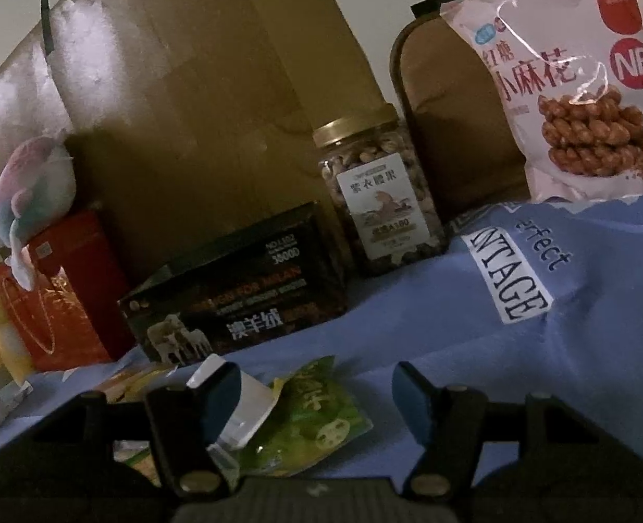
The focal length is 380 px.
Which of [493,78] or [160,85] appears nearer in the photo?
[493,78]

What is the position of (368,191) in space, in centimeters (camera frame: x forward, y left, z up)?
(34.4, -4.2, 6.3)

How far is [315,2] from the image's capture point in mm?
367

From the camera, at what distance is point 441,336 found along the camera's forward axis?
0.224 metres

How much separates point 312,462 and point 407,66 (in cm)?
38.4

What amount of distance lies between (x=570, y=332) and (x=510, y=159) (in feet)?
0.888

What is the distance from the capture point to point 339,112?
0.416m

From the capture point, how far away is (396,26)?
1.210ft

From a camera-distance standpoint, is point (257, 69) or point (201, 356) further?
point (257, 69)

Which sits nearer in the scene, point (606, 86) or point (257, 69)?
point (606, 86)

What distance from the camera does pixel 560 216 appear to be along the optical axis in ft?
0.875

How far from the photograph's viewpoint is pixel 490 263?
26.9cm

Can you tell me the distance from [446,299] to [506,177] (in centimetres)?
20.4

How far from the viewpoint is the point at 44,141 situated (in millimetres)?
409

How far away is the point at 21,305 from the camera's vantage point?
44.2 cm

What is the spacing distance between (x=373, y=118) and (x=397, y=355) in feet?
0.713

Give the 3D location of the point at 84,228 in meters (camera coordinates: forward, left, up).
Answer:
(0.449, 0.316, 0.048)
